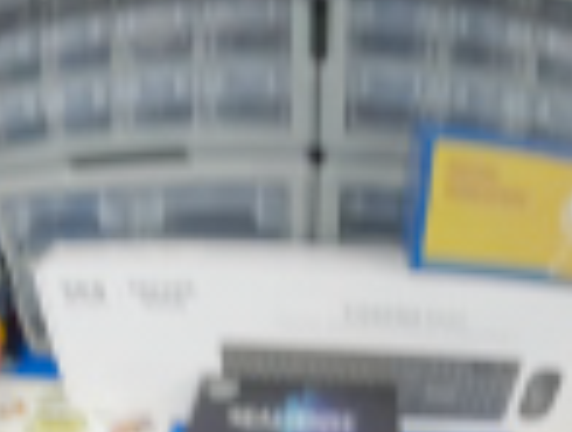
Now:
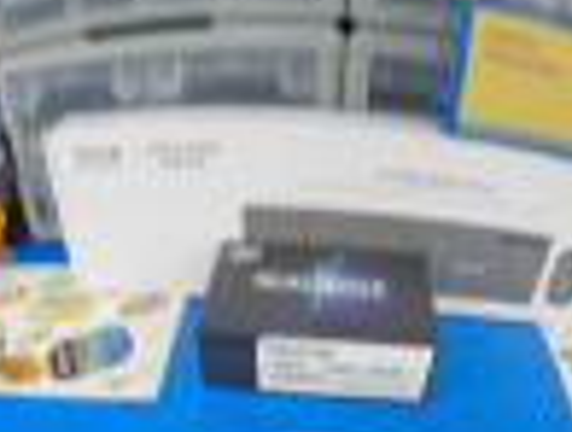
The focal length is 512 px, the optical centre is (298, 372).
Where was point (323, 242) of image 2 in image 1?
[297, 375]
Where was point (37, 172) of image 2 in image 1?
[30, 291]
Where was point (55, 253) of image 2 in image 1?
[51, 370]
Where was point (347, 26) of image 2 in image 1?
[317, 156]
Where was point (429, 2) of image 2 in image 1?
[396, 127]
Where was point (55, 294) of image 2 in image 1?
[51, 412]
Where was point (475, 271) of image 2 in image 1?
[446, 395]
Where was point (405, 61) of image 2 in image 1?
[374, 190]
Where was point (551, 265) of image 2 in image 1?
[521, 386]
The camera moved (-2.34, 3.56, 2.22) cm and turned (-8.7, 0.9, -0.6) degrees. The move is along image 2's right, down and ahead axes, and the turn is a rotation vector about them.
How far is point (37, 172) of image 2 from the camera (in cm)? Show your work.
In image 1: (30, 291)
Lens distortion: too large to triangulate
Depth by eye ≈ 38.2 cm
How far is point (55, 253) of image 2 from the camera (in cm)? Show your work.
In image 1: (51, 370)
Lens distortion: too large to triangulate
Depth by eye ≈ 43.5 cm
